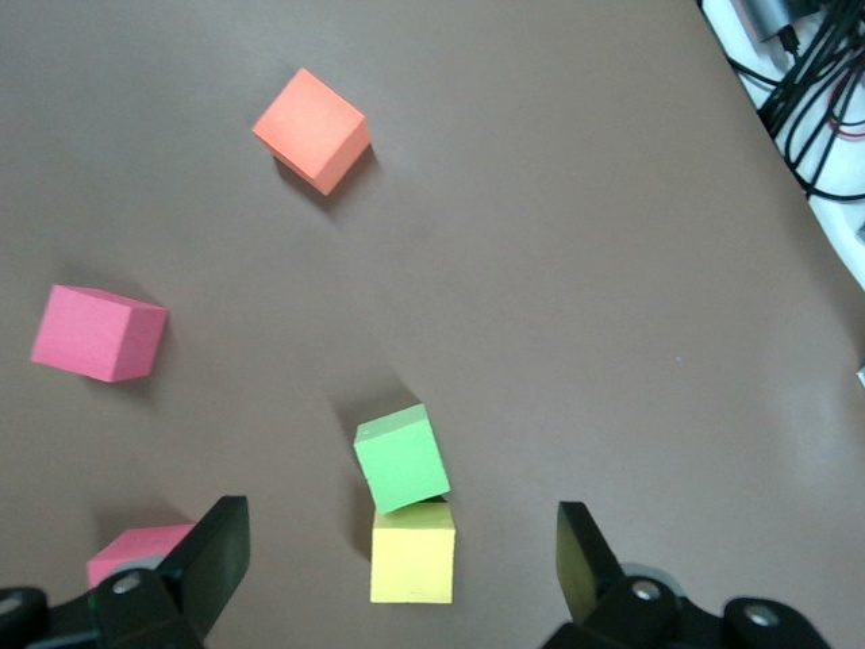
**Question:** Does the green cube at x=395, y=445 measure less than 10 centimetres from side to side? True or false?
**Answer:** True

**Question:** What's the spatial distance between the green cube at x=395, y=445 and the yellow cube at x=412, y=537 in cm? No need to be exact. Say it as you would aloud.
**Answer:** Seven centimetres

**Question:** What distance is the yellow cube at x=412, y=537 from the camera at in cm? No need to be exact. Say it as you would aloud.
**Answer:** Forty centimetres

